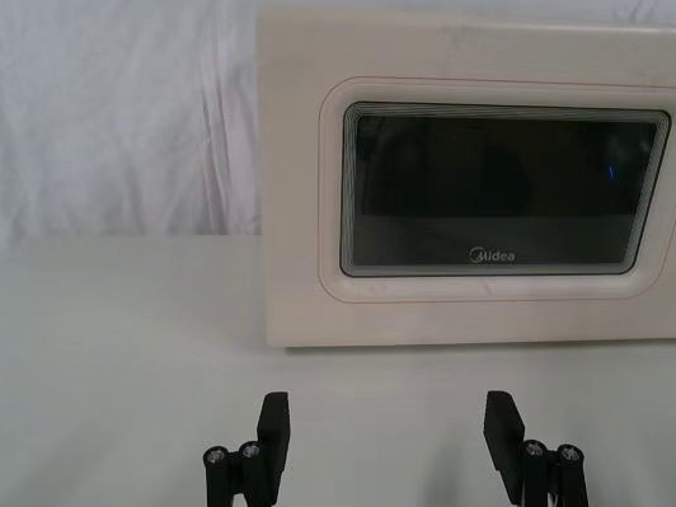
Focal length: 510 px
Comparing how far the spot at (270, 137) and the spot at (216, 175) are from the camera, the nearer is the spot at (270, 137).
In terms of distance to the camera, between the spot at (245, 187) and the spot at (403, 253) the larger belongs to the spot at (245, 187).
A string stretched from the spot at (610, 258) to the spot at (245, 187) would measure 18 in.
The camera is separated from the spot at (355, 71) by 12 in.
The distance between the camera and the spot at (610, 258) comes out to 15 in.
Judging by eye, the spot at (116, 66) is 24 in from the camera.
